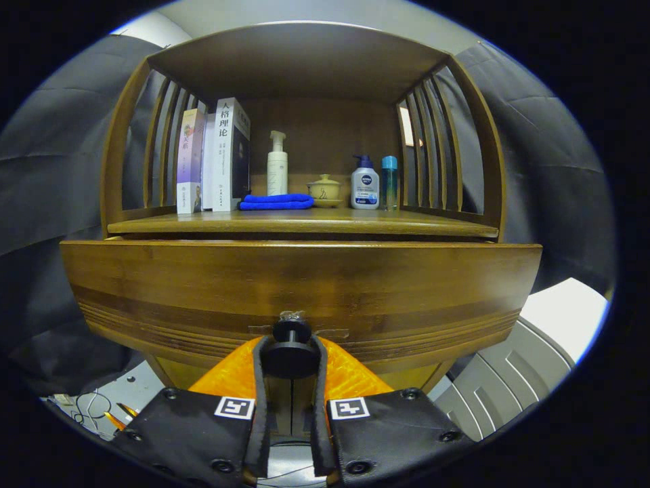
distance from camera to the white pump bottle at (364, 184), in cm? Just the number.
45.7
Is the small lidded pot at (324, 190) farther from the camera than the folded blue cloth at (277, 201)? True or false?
True
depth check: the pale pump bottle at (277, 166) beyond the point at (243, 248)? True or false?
True
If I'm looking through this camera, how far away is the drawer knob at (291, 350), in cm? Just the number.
11.2
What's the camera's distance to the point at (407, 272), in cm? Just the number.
14.9
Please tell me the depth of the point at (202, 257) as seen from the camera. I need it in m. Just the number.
0.131
